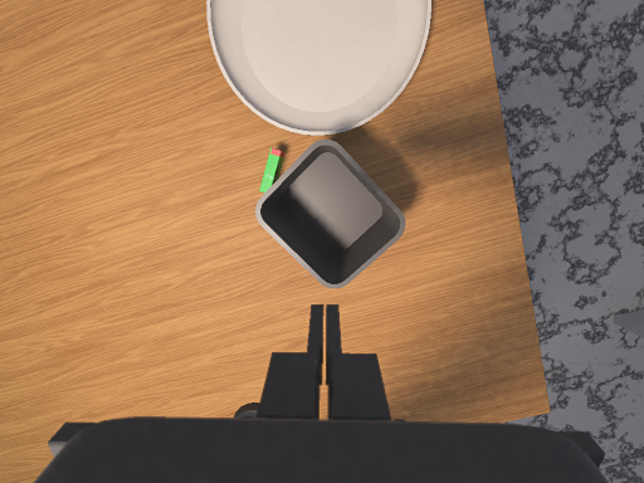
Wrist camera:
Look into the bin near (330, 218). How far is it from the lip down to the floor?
11.4 centimeters
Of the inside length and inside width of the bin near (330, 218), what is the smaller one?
10.9 centimeters
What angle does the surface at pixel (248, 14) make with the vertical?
89°
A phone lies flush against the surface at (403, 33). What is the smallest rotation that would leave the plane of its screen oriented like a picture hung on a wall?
66°
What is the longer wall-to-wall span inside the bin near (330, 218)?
12.5 centimeters
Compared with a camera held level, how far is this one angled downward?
76°
